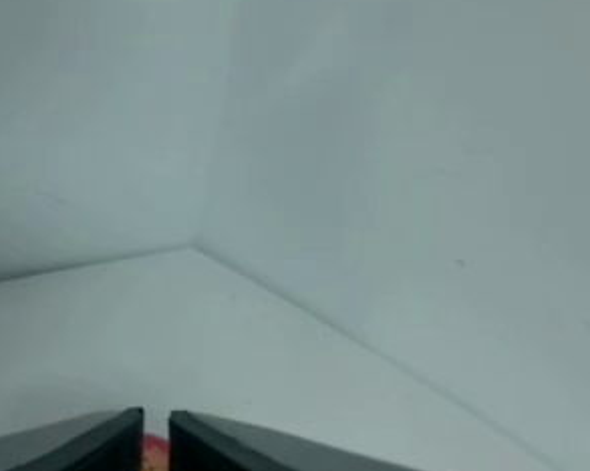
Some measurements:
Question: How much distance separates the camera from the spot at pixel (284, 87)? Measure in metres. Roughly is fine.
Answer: 0.46 metres.

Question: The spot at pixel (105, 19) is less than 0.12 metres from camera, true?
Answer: No.

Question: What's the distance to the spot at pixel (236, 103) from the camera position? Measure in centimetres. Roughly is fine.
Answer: 50 centimetres.

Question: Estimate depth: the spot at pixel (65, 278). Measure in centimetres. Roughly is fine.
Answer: 32 centimetres.

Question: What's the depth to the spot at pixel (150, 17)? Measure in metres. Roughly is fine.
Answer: 0.34 metres.

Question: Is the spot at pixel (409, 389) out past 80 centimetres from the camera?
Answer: No.

